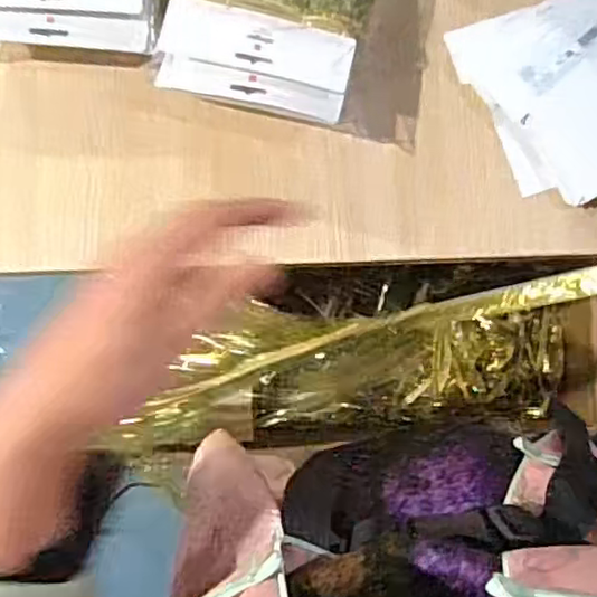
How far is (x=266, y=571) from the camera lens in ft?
0.91

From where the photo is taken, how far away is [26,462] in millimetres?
338

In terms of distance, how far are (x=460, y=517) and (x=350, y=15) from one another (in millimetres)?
470

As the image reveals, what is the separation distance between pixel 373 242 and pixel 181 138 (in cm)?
21.0

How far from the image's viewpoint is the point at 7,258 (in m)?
0.72

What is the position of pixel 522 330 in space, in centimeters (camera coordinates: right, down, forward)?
(35.7, 5.0, 111.8)

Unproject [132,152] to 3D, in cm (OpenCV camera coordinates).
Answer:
(-15.4, -13.8, 72.7)

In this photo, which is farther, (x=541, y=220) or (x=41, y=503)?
(x=541, y=220)

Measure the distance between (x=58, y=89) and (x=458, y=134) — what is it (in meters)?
0.38

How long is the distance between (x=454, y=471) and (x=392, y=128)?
0.40 meters

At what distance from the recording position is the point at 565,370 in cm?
110.9

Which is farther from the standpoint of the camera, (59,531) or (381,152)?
(381,152)

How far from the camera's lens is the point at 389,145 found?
709mm

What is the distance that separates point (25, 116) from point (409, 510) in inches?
21.31

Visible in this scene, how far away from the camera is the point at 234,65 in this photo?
0.66m

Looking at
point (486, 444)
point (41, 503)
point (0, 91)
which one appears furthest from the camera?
point (0, 91)

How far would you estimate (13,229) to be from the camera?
71.8 centimetres

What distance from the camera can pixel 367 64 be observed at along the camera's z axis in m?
0.71

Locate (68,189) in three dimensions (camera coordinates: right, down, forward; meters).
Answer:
(-0.210, -0.101, 0.722)

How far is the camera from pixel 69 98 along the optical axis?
0.73 metres

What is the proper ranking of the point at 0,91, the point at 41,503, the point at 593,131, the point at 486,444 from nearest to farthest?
the point at 41,503 < the point at 486,444 < the point at 593,131 < the point at 0,91

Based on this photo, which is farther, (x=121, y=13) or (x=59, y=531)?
(x=121, y=13)

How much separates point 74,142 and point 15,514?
0.46 metres
